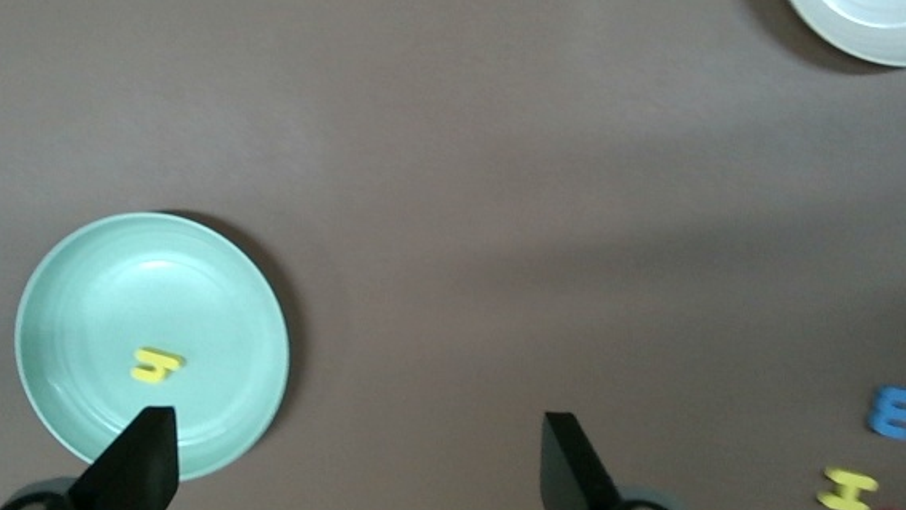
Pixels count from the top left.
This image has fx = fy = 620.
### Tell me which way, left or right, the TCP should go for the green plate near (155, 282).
left

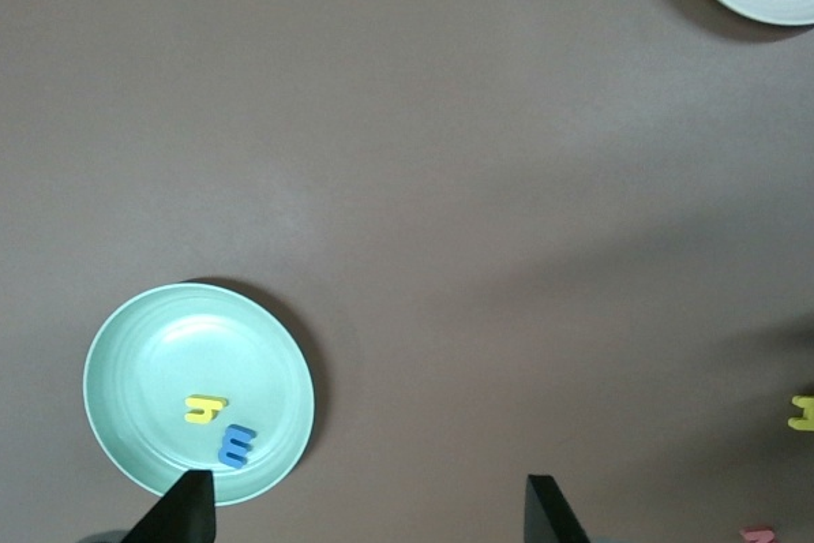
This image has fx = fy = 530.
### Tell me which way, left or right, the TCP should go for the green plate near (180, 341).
left

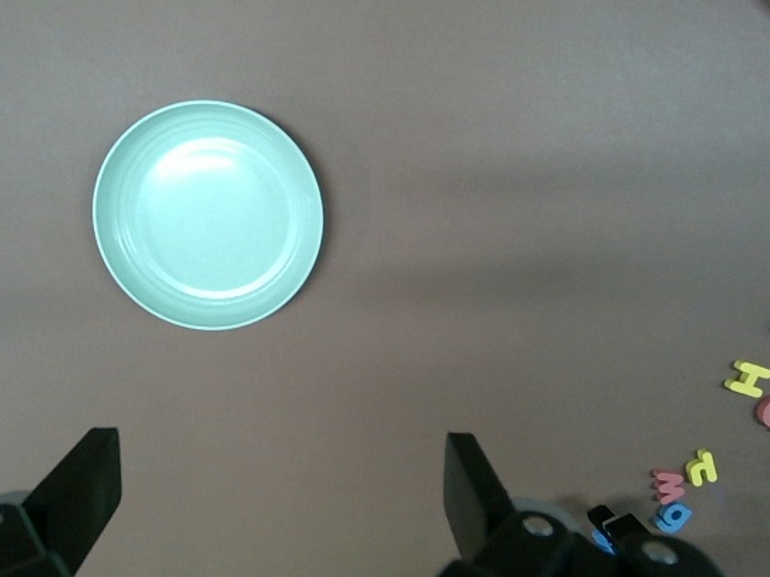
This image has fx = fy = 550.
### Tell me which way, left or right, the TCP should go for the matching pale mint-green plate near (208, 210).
left

